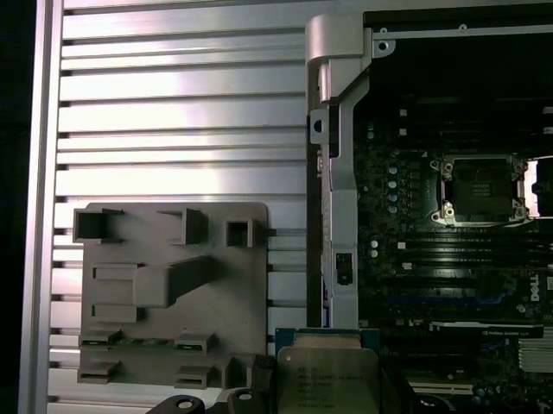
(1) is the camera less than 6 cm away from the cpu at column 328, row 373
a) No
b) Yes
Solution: a) No
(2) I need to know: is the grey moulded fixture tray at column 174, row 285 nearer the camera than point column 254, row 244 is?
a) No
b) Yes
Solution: b) Yes
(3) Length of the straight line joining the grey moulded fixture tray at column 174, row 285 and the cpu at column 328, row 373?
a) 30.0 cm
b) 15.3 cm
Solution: b) 15.3 cm
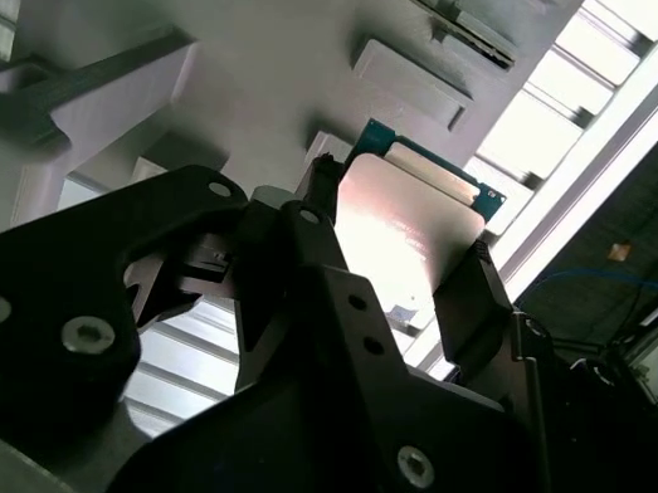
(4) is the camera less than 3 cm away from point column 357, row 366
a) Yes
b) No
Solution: b) No
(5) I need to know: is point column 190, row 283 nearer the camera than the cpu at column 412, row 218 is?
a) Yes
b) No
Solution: a) Yes
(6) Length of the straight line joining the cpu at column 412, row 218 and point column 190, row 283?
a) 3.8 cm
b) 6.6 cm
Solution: b) 6.6 cm
